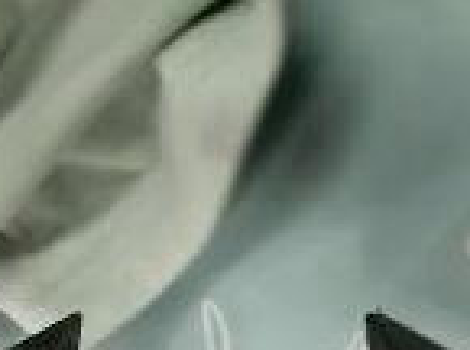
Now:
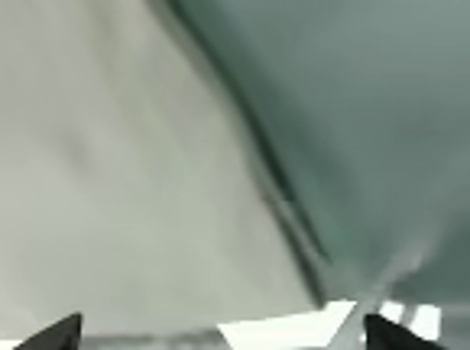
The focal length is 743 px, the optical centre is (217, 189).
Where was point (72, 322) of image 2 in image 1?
on the gripper
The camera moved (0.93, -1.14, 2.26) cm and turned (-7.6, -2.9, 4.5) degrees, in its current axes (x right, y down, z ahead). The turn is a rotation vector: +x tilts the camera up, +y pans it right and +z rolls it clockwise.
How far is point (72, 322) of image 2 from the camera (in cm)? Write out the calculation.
In image 1: it moves with the camera, so can't triangulate
Depth by eye ≈ 18.7 cm
